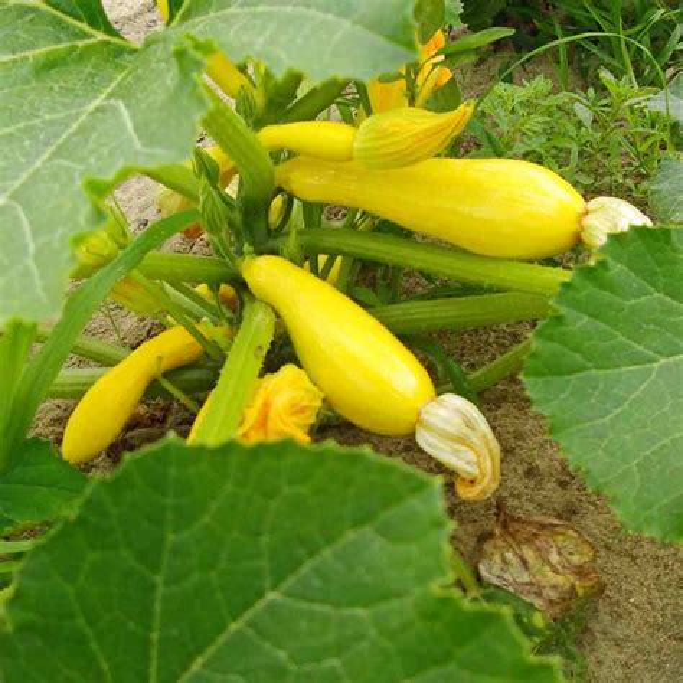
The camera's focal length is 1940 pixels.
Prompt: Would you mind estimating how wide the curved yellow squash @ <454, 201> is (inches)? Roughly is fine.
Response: Around 2 inches across.

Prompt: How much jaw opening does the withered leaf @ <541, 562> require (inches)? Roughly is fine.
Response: Close to 2 inches.

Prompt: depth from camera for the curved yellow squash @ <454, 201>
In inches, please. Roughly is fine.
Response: The curved yellow squash @ <454, 201> sits about 45 inches away.

